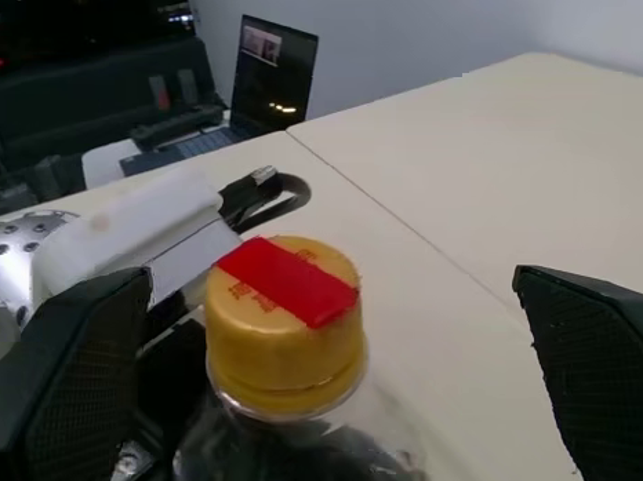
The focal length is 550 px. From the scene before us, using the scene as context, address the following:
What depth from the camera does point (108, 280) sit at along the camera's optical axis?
0.09m

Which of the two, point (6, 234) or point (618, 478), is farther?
point (6, 234)

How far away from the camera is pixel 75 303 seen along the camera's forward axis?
0.08 m

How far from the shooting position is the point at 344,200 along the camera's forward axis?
21.03 inches

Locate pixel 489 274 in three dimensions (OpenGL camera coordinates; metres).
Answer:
(0.123, -0.025, -0.412)

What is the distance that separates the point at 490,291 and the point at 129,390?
344 millimetres

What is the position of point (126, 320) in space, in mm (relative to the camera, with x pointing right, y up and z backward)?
(-31, -13, -86)

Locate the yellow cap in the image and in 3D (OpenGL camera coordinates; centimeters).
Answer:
[286, 306], at (-0.6, -1.1, -9.3)

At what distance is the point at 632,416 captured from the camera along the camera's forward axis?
0.07 meters

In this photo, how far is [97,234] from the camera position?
0.12m

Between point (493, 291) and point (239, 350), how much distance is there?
33.2 cm

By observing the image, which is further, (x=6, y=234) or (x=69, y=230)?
(x=6, y=234)

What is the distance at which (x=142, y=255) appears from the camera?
12.0 centimetres

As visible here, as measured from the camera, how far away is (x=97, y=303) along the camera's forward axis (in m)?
0.08

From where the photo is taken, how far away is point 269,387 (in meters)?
0.09

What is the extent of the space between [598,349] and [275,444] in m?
0.06

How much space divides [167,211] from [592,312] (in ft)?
0.29

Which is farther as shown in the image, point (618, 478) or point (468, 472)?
point (468, 472)
